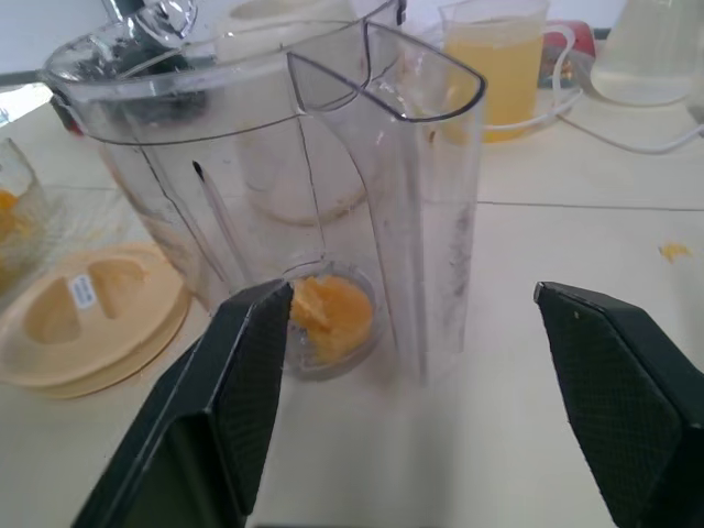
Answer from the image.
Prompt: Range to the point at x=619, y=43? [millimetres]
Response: 401 mm

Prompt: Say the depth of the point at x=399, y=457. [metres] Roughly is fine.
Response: 0.20 m

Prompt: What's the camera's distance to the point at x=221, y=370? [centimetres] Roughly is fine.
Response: 6 cm

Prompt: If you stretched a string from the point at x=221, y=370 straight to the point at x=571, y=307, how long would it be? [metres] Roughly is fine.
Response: 0.07 m

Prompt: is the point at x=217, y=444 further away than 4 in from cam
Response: no

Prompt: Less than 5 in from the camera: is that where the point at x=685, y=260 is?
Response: no

